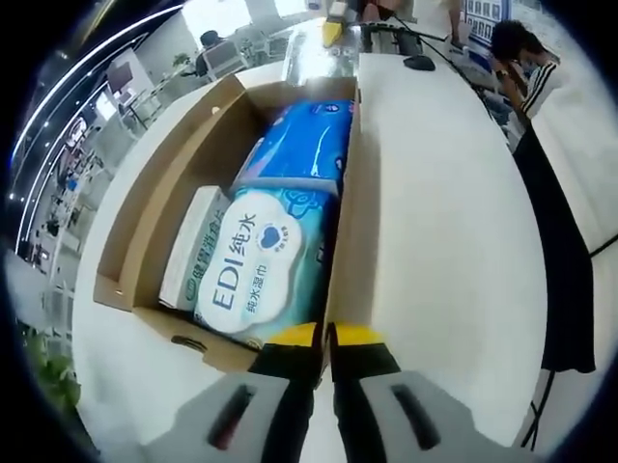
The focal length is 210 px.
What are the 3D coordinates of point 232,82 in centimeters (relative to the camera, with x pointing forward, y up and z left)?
(20.4, 21.1, 12.2)

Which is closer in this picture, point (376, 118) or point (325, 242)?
point (325, 242)

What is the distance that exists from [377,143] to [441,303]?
0.694 feet

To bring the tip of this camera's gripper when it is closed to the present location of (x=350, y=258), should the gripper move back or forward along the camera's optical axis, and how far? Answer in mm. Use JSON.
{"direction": "forward", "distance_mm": 65}

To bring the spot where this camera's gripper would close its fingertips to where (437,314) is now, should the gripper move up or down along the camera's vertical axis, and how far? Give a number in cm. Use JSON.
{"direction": "down", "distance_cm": 2.1}

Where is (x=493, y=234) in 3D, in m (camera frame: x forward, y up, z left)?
(0.169, 0.001, -0.196)

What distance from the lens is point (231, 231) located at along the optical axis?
147 mm

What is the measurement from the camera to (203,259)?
0.157 meters

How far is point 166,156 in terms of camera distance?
0.798 feet

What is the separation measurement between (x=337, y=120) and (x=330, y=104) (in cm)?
3.5

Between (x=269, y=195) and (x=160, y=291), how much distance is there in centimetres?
12.8

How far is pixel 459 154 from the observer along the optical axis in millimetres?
222

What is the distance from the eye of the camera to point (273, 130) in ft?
0.659

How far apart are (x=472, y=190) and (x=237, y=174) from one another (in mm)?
292

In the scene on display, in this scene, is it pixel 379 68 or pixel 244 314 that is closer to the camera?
pixel 244 314

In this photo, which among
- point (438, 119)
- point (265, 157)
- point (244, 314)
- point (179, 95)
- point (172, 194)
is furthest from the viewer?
point (179, 95)

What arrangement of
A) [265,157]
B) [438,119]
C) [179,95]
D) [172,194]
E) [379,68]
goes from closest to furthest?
[172,194] < [265,157] < [438,119] < [379,68] < [179,95]

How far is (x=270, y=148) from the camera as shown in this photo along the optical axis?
18.6cm

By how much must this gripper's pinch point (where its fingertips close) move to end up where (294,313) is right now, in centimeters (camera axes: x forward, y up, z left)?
(0.1, 0.0, 1.4)

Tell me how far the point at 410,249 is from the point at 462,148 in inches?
7.51

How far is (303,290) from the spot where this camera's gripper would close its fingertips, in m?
0.018

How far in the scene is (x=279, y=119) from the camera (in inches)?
8.26

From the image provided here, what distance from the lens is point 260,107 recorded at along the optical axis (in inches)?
9.18

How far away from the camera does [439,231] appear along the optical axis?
0.606 feet

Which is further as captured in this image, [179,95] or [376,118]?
[179,95]

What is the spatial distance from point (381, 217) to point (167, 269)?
210 millimetres

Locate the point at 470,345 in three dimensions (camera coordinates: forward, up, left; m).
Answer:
(0.131, -0.103, -0.140)
